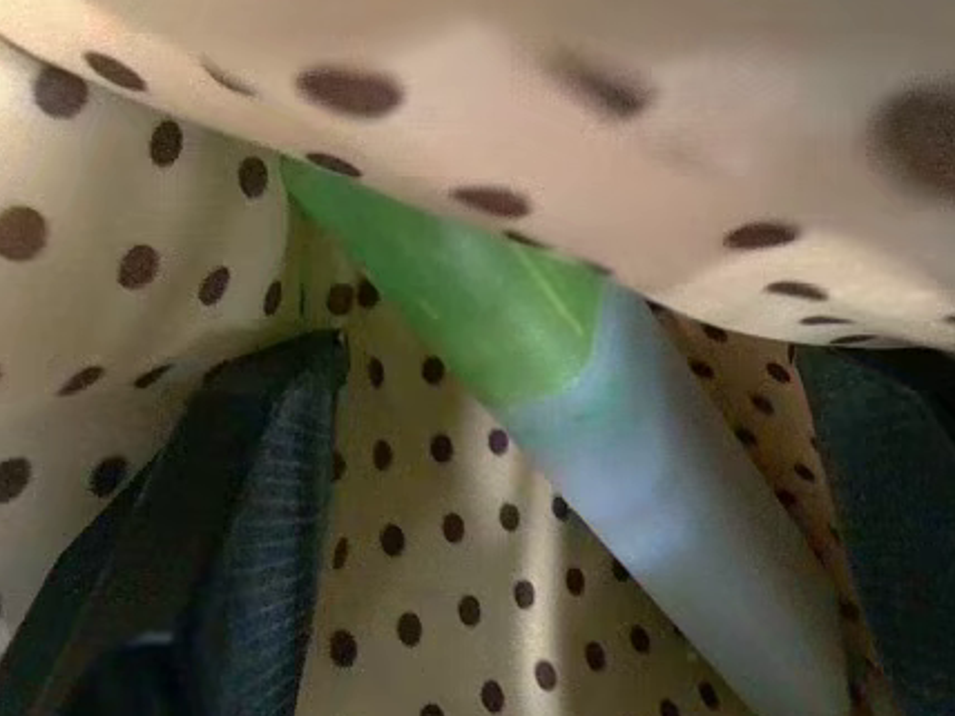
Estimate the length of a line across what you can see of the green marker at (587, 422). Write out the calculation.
True size ≈ 2.1 cm
Opposite edges: (538, 467), (675, 345)
Apparent size = √((675 - 538)² + (467 - 345)²) = 183 px
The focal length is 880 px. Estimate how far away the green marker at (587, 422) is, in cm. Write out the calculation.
Distance = focal length · true size / apparent size = 880 · 2.1 / 183 = 10.1 cm
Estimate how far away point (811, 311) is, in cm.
7.2
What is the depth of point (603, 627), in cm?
12.0
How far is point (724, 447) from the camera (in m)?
0.109
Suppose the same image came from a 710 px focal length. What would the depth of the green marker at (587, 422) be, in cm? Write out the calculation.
Distance = focal length · true size / apparent size = 710 · 2.1 / 183 = 8.1 cm
